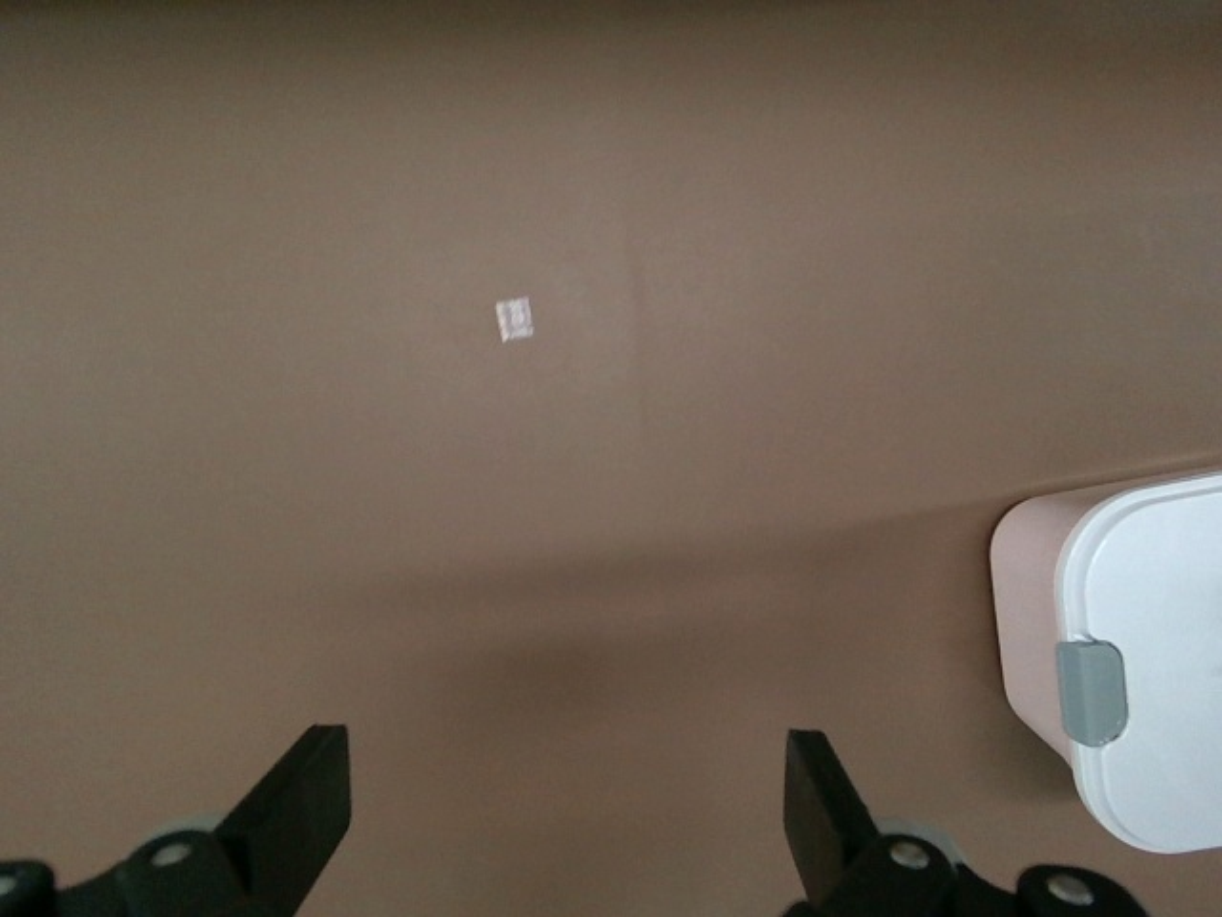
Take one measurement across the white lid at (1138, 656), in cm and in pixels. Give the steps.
Physical size: about 22.4 cm
Opposite edges: (1138, 488), (1138, 845)
Size in the image = 845 - 488 = 357 px
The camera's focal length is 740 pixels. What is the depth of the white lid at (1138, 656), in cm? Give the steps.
Distance from the camera = focal length * physical size / size in the image = 740 * 22.4 / 357 = 46.4 cm
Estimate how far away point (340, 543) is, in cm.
56.7
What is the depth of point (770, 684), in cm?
59.0
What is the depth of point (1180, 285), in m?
0.57
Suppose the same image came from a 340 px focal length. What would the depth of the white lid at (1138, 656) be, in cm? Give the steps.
Distance from the camera = focal length * physical size / size in the image = 340 * 22.4 / 357 = 21.3 cm
